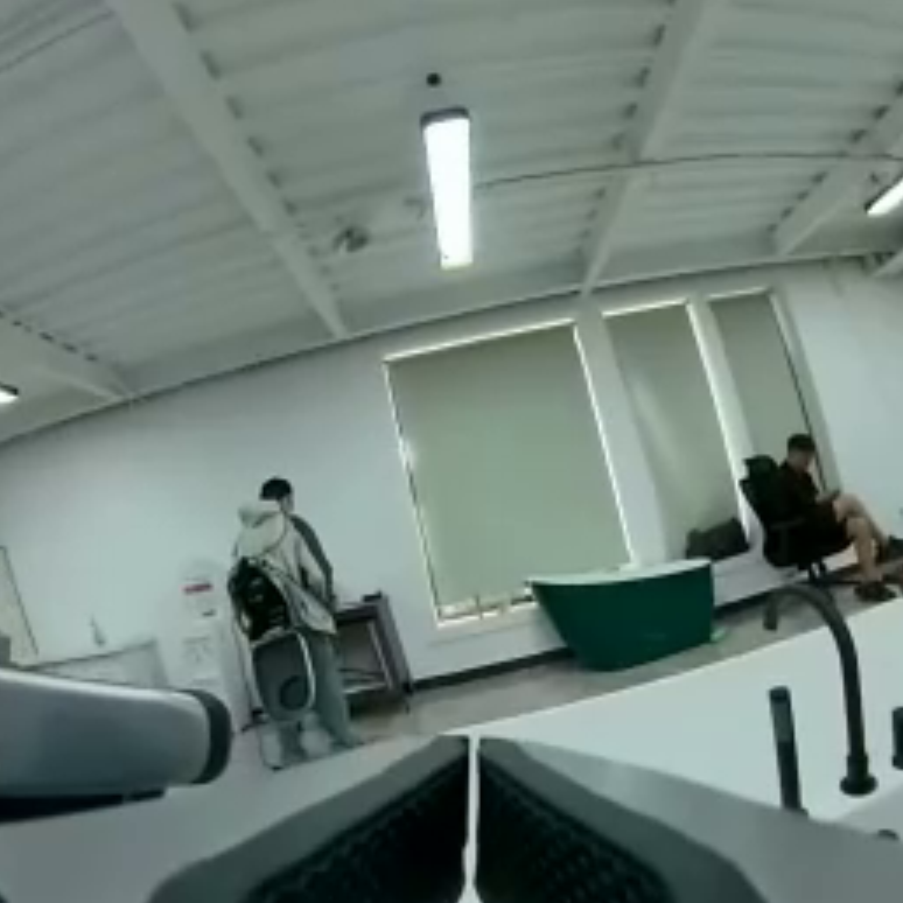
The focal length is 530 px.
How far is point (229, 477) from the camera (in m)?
4.178
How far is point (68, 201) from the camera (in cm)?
206.9
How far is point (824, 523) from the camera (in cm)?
341.9
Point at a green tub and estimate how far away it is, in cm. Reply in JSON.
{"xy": [635, 610], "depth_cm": 340.4}
